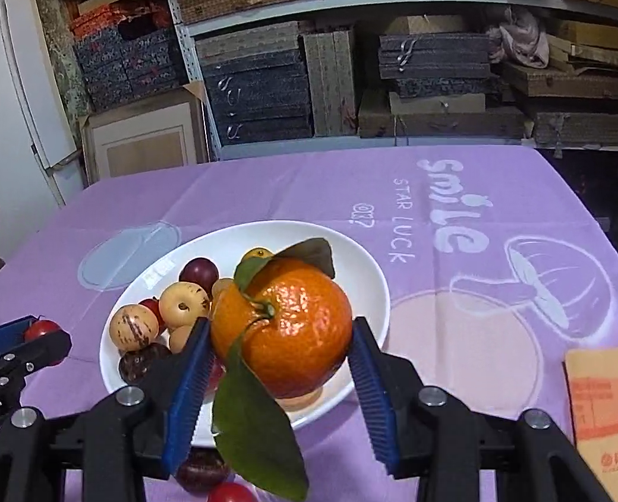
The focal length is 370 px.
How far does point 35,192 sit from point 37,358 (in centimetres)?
149.8

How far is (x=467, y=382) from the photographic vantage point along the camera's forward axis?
24.9 cm

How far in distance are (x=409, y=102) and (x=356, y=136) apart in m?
0.239

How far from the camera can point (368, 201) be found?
0.484m

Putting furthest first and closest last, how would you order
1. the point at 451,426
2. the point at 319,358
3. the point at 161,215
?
the point at 161,215, the point at 319,358, the point at 451,426

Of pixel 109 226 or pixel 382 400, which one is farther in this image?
pixel 109 226

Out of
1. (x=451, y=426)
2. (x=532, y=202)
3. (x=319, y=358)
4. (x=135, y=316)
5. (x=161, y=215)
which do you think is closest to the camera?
(x=451, y=426)

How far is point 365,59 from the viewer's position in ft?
4.065

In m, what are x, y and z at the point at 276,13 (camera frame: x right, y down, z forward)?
(-0.097, -0.816, 1.060)

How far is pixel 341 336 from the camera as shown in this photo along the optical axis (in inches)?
4.32

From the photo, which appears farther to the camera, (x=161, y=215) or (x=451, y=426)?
(x=161, y=215)

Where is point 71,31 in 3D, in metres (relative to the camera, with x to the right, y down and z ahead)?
(-1.098, -1.034, 1.211)

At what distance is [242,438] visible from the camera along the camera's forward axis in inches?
3.76

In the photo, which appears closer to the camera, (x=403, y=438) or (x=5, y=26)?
(x=403, y=438)

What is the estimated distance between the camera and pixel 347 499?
19.5 centimetres

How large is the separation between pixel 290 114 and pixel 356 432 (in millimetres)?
1258

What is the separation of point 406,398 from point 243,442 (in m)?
0.049

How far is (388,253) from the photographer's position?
15.29 inches

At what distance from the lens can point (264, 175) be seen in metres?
0.599

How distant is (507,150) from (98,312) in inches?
26.49

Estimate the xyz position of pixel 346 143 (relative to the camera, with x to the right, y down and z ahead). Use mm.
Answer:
(144, -398, 1312)

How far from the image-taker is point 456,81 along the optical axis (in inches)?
43.14

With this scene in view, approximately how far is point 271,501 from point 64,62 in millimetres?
1814
